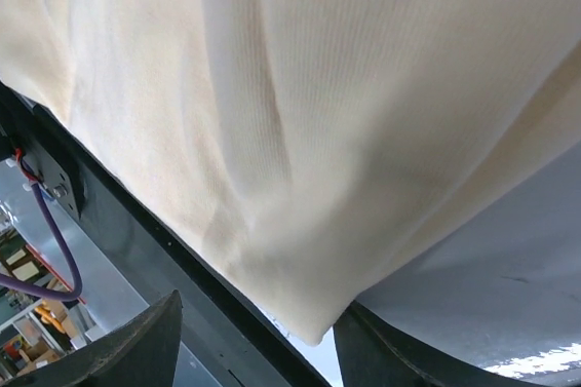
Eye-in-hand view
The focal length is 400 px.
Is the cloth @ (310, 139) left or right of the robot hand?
right

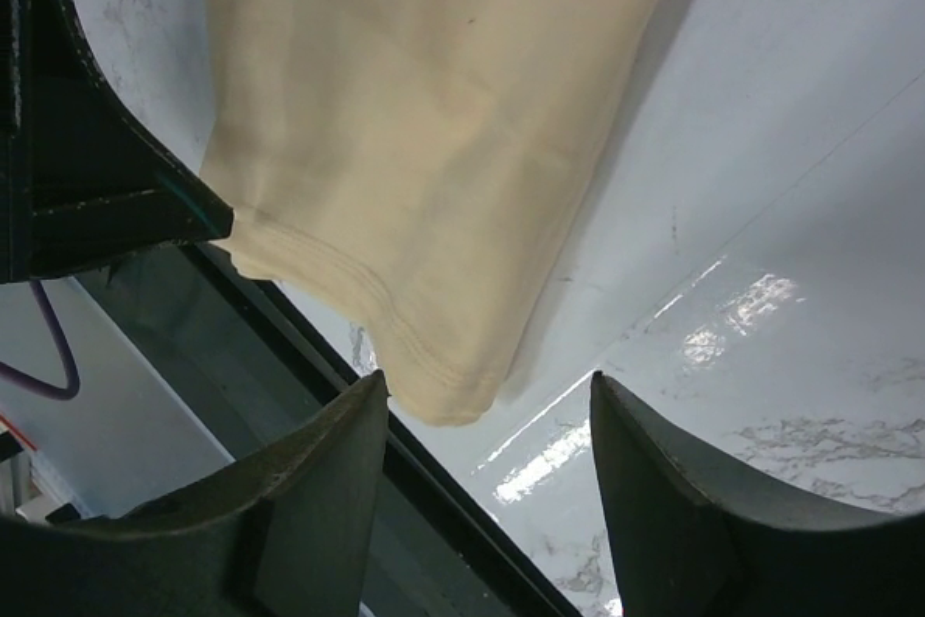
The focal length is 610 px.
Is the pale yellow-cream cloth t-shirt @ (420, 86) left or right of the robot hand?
left

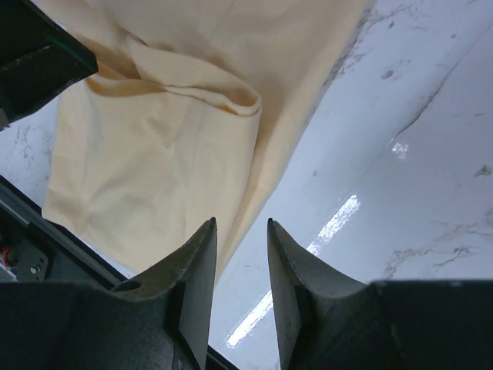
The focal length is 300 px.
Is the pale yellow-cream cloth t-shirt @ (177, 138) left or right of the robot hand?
left

